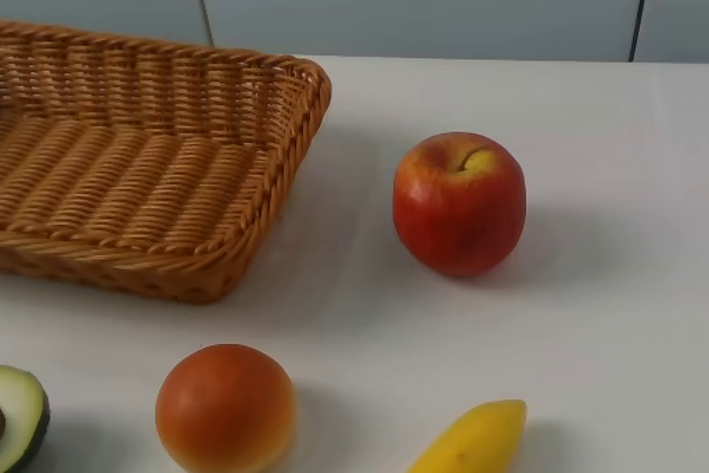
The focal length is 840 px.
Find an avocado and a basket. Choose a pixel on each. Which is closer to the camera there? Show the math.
Avocado: at (22, 396), depth ~ 41.2 cm
Basket: at (153, 153), depth ~ 57.4 cm
Depths: 41.2 < 57.4
Closer: avocado
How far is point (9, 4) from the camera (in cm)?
78.1
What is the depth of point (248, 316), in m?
0.494
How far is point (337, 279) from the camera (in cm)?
51.5
